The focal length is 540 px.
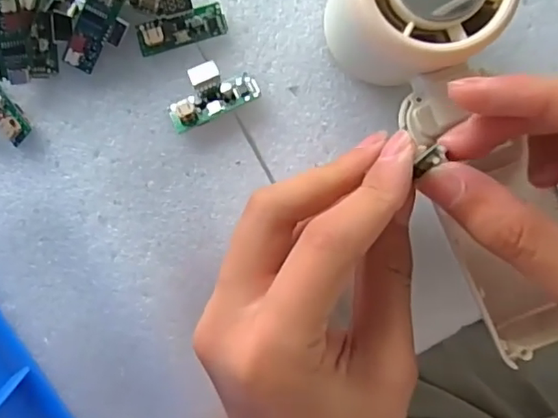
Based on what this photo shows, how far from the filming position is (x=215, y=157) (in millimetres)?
235

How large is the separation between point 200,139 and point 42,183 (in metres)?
0.073

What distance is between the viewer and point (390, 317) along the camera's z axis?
0.652ft

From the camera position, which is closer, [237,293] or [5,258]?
[237,293]

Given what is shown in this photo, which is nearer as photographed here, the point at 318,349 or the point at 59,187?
the point at 318,349

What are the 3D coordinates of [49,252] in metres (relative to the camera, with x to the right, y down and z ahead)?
(-0.102, 0.020, 0.231)

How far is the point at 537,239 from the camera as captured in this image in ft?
0.619

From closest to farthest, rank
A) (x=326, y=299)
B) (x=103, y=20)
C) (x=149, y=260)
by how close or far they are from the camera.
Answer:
(x=326, y=299)
(x=103, y=20)
(x=149, y=260)

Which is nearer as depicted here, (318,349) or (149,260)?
(318,349)

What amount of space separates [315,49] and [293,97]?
2.3cm

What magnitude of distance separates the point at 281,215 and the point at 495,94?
0.075 meters

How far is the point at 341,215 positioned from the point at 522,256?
57 mm

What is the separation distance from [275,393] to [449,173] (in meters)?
0.091

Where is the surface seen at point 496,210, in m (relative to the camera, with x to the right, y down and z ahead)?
(0.066, -0.001, 0.189)

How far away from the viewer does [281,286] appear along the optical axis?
17.7cm

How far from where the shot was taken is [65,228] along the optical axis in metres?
0.229

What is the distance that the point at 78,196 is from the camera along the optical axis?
0.749ft

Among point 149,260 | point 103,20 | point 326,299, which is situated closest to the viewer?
point 326,299

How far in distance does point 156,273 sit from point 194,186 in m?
0.041

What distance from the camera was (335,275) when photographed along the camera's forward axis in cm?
17.7

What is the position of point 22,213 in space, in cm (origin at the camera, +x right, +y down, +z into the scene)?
(-11.3, 0.3, 22.6)

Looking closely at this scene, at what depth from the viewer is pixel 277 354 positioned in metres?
0.171

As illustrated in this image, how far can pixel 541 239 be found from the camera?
189 millimetres
